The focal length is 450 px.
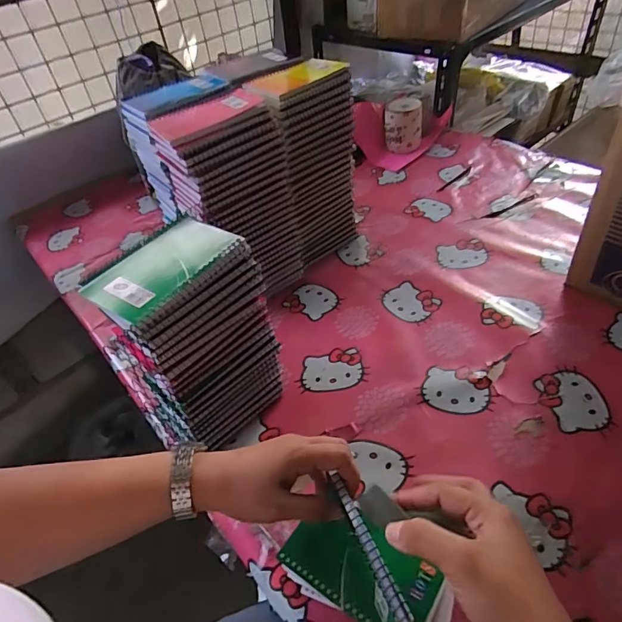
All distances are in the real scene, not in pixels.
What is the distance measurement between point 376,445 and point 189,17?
1.118 metres

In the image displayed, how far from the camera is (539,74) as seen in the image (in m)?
1.487

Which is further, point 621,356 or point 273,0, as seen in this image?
point 273,0

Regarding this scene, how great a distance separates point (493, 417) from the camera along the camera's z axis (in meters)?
0.529

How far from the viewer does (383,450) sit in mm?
517

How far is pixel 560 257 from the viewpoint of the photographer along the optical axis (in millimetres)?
714

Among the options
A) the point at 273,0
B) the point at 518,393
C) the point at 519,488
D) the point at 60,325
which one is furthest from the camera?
the point at 273,0

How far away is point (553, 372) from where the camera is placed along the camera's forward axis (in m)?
0.561

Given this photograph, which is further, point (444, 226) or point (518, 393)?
point (444, 226)

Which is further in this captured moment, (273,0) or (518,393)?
(273,0)

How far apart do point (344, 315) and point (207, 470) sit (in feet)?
1.198

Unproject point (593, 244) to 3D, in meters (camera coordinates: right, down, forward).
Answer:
(0.379, -0.089, 0.609)

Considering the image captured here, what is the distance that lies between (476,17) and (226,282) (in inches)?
36.14

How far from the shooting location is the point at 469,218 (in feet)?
2.676

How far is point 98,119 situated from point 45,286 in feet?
1.292

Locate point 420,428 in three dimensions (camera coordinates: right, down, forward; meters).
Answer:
(0.128, 0.137, 0.530)

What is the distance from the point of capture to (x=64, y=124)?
101.0 cm

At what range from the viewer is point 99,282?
0.406 meters

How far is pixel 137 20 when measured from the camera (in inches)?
40.73

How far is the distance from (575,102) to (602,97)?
135.0 centimetres

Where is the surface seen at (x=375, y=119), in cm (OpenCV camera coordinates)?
(14.5, -43.3, 102.6)

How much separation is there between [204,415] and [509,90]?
1319 millimetres

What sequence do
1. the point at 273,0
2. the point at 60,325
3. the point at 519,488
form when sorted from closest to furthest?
the point at 519,488 < the point at 60,325 < the point at 273,0
